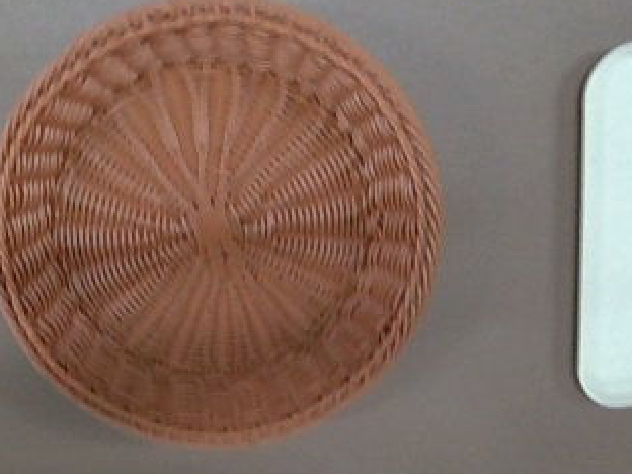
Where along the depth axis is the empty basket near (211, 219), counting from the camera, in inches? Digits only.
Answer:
21.5
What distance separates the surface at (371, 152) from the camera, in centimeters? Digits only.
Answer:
53.7
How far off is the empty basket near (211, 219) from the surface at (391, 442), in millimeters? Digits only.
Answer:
227
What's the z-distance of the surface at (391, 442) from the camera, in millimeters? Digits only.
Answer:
612
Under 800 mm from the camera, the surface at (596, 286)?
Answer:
Yes
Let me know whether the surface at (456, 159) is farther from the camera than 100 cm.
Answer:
No
